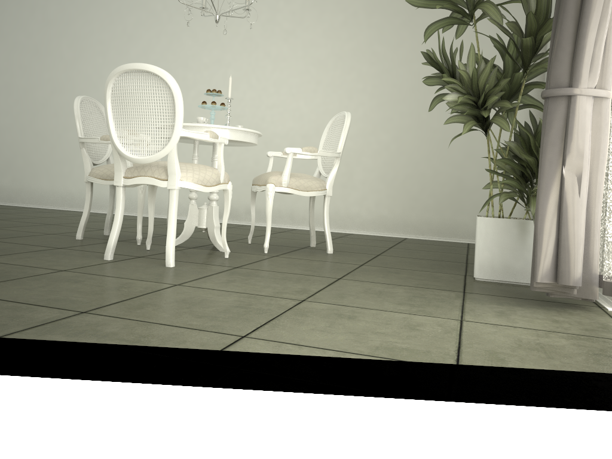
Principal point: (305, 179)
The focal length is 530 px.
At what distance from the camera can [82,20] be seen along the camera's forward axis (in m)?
6.92

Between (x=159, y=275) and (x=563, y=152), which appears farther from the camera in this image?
(x=159, y=275)

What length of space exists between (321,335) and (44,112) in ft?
21.7

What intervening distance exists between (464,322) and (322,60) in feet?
14.5

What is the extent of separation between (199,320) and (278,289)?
0.65 meters

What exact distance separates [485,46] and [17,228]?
4672 mm

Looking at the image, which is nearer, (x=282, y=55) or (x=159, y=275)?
(x=159, y=275)

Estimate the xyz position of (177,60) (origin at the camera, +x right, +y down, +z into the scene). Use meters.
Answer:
(-1.57, -1.46, 6.46)

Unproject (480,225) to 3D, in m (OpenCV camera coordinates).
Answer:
(0.98, 0.26, 2.94)

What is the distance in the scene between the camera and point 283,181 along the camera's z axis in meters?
3.62

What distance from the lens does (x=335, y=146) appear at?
397 centimetres

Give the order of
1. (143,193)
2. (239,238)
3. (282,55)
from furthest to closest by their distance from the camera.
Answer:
(282,55) → (239,238) → (143,193)

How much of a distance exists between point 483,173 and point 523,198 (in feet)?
8.34

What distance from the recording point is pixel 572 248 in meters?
2.18

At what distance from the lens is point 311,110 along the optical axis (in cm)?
593

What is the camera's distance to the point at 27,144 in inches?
280

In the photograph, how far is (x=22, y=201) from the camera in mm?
7118

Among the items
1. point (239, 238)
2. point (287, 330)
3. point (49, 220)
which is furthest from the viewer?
point (49, 220)

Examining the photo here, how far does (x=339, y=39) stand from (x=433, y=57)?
2756 mm

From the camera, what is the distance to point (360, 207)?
18.8 ft

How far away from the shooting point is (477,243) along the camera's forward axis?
9.68 ft

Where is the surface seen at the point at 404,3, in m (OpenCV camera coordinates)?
(1.05, -1.89, 5.65)
